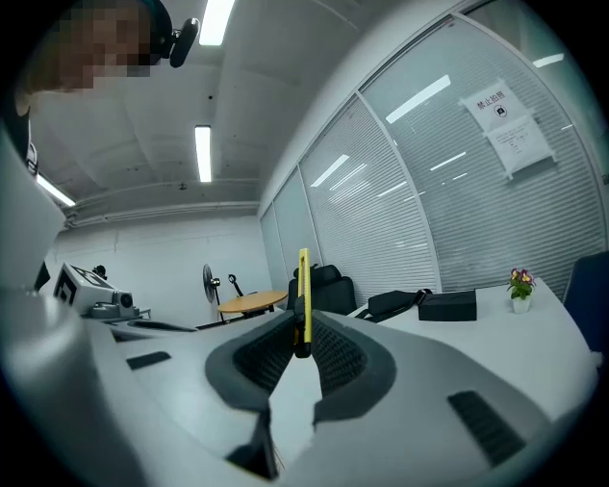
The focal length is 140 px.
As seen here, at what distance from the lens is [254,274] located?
10.678 feet

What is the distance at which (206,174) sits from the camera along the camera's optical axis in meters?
1.961

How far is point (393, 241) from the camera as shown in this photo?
0.881 meters

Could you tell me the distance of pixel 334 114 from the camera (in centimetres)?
106.2

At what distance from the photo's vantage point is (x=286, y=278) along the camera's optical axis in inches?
98.71

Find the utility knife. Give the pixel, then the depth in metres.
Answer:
(302,285), 0.127 metres

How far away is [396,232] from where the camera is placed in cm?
85.2

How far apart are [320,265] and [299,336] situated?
1.506 metres

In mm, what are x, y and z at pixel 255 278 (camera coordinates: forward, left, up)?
(3238, 1142, -821)

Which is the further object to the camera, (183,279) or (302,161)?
(183,279)

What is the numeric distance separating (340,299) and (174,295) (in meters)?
3.458

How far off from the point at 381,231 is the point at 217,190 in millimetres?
3641

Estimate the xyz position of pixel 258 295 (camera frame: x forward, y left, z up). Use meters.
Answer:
(2.044, 0.687, -0.784)

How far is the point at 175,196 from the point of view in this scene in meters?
2.683

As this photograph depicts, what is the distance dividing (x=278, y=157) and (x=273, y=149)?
0.989 feet

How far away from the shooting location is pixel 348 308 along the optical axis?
3.550 ft

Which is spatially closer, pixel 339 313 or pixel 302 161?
pixel 339 313

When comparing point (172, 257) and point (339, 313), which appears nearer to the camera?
point (339, 313)
